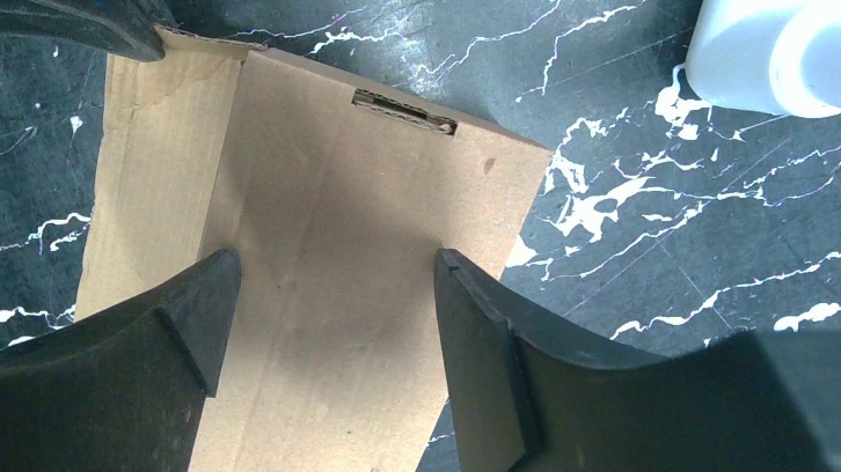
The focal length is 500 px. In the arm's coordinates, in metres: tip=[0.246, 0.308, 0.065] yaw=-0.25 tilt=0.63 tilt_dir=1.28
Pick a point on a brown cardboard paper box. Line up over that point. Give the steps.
Brown cardboard paper box: pixel (273, 159)
Where the gripper would land: (332, 256)
Offset right in the image ≈ -0.016 m
Offset up in the image ≈ 0.030 m
Image right, in the arm's axes = (cos(yaw), sin(yaw)) = (cos(-0.25), sin(-0.25)) = (0.969, -0.247)
Image up, in the arm's axes = (-sin(yaw), cos(yaw)) = (0.247, 0.969)
Move = offset right * image right + offset up * image up = -0.016 * (0.969, -0.247) + 0.030 * (0.247, 0.969) = (-0.008, 0.033) m
New position = tip + move = (0.246, 0.308) + (-0.008, 0.033) = (0.238, 0.341) m
Length of the move = sqrt((-0.008)^2 + 0.033^2) = 0.034 m
Lined up before moving (within 0.02 m)? 0.034 >= 0.02, so no
